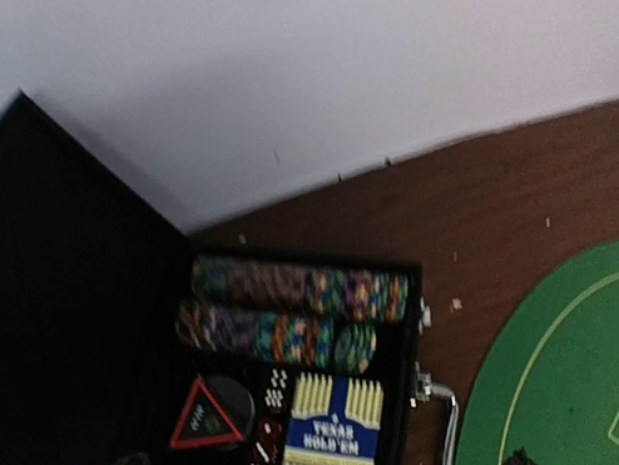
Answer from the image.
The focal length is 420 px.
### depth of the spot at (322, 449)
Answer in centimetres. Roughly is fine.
27

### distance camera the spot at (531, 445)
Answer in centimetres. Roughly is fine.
26

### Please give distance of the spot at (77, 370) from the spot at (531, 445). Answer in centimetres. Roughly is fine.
34

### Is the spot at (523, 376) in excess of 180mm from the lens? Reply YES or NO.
YES

